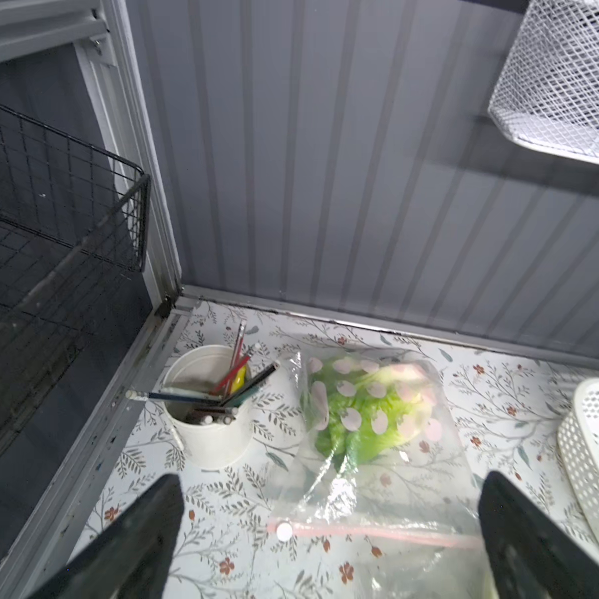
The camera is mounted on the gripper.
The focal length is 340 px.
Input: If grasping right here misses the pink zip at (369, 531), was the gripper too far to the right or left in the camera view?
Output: left
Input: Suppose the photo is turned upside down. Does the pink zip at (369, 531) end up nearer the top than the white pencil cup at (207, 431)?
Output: yes
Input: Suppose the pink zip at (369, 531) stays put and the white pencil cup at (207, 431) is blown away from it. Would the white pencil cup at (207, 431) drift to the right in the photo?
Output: no
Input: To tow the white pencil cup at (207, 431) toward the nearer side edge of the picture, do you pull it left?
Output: yes
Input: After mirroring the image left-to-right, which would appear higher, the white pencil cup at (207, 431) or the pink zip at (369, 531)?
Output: the white pencil cup
